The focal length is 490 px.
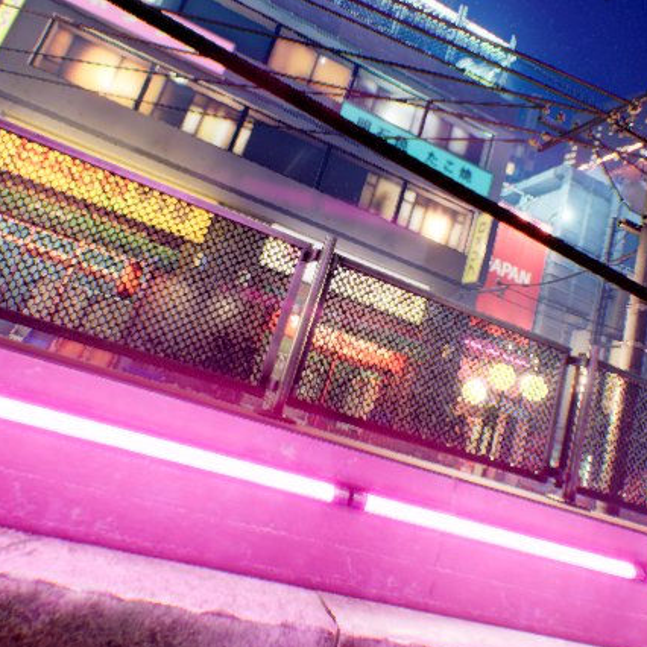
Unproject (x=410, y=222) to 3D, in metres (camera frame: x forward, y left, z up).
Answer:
(15.91, -2.91, 3.44)

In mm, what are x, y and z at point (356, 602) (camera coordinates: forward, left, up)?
(2912, -182, -1525)

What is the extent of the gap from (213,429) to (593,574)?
2.92 metres

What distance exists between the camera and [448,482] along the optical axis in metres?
3.33

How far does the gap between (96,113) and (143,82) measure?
1.86m

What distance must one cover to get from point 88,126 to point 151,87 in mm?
2299

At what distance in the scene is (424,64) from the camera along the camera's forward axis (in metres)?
15.5

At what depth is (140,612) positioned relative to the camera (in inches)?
88.0

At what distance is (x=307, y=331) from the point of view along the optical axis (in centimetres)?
335

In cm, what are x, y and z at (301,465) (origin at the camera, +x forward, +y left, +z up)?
(302, 13, -82)

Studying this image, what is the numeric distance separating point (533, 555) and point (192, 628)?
7.78 ft

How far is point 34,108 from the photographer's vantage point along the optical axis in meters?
11.8

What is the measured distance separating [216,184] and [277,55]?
501 centimetres

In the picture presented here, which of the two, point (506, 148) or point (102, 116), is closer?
point (102, 116)

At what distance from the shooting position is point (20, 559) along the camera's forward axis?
7.17ft

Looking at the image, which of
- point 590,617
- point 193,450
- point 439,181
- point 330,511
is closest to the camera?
point 439,181

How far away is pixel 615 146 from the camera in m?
70.0

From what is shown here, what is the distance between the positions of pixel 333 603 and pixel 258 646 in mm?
526

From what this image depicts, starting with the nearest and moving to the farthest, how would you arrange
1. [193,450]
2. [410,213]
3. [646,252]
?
1. [193,450]
2. [646,252]
3. [410,213]

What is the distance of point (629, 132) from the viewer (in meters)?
5.32

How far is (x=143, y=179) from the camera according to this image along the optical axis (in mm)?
3207

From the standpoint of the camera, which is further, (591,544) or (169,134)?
(169,134)

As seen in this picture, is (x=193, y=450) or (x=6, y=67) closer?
(x=193, y=450)
